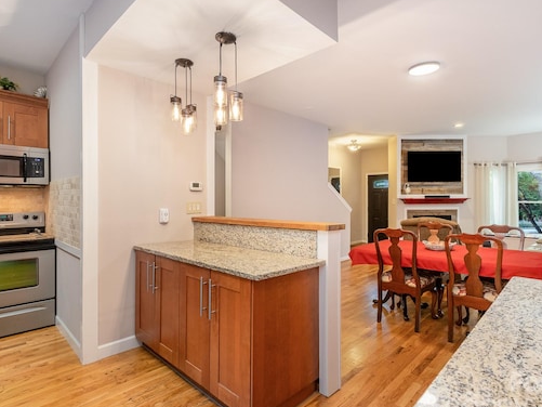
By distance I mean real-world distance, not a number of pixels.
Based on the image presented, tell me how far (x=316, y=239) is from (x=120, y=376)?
177cm

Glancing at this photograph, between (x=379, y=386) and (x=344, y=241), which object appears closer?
(x=379, y=386)

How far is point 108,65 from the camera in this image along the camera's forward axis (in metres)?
2.63

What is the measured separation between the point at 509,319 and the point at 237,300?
124cm

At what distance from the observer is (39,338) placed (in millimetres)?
2993

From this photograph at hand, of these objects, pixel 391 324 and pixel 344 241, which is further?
pixel 344 241

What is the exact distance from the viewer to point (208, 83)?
301 cm

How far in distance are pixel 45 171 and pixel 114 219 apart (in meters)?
1.37

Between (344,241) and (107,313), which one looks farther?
(344,241)

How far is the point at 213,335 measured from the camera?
1.95m

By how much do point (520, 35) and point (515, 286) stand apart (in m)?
2.35

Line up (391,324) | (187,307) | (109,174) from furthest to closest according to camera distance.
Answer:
(391,324) > (109,174) > (187,307)

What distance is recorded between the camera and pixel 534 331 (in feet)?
2.94

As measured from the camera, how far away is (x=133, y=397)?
2118 mm

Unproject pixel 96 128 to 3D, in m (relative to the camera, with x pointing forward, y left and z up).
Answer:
(2.59, 1.40, 0.60)

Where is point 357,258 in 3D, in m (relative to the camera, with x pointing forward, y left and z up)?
(3.62, -0.98, -0.62)

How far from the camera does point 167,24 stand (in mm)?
1968

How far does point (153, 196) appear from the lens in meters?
2.93

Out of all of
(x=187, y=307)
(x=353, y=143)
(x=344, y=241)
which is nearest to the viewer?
(x=187, y=307)

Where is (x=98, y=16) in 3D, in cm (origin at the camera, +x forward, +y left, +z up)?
(225, 120, 130)

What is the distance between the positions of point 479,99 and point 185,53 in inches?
153

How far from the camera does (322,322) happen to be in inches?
82.8

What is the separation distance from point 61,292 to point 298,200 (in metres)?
3.36
